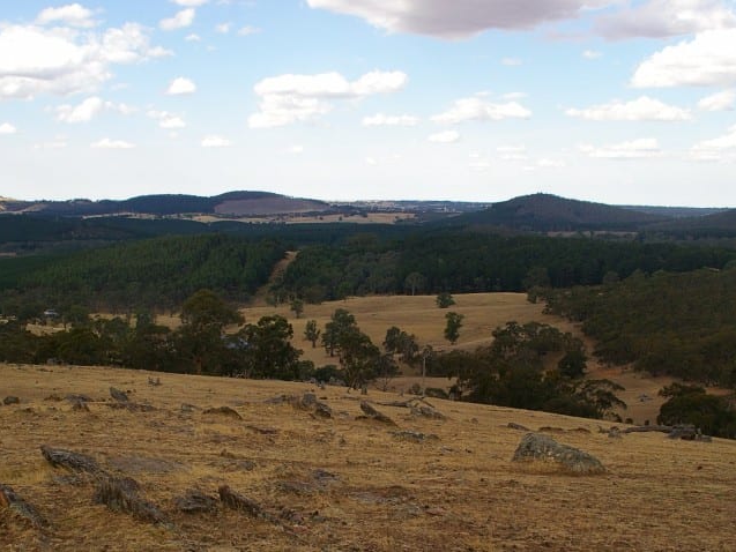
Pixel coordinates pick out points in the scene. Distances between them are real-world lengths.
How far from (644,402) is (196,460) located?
5370 cm

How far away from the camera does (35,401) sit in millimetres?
24710

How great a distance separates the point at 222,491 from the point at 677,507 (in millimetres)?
9112

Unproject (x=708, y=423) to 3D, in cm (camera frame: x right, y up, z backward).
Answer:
(2015, -876, -4529)

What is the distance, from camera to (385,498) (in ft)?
46.6

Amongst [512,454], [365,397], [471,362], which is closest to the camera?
[512,454]

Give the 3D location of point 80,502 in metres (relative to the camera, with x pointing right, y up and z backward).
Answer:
(-4.76, -3.76, -11.81)

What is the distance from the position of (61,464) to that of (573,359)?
6962cm

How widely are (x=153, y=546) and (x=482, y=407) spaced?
2886cm

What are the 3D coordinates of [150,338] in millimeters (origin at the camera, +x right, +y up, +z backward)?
(-16774, -4867, -55462)

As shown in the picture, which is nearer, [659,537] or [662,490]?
[659,537]

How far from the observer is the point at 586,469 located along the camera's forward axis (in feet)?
60.1

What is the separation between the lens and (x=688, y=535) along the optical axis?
1318cm

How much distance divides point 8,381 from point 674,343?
64.8m

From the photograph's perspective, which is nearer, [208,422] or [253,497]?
[253,497]

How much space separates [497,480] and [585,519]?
3.18 meters

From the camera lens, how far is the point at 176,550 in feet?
33.3

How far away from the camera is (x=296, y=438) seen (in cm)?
2082

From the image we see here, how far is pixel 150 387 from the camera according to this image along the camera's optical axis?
32.2 m

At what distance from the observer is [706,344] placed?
7419 centimetres

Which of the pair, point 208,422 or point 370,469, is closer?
point 370,469

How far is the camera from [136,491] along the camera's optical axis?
1257 cm

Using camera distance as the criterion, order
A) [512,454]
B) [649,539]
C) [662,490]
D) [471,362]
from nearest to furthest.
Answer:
[649,539] → [662,490] → [512,454] → [471,362]
